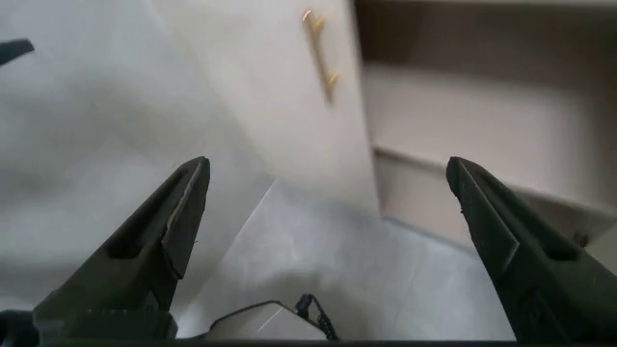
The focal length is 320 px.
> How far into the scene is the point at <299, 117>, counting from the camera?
22.6 inches, roughly.
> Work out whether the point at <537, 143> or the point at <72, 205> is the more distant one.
The point at <72, 205>, I'd say.
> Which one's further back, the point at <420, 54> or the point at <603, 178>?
That would be the point at <420, 54>.
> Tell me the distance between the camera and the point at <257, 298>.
About 36.0 inches from the camera.
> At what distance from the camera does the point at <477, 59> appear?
I'd say 25.2 inches.
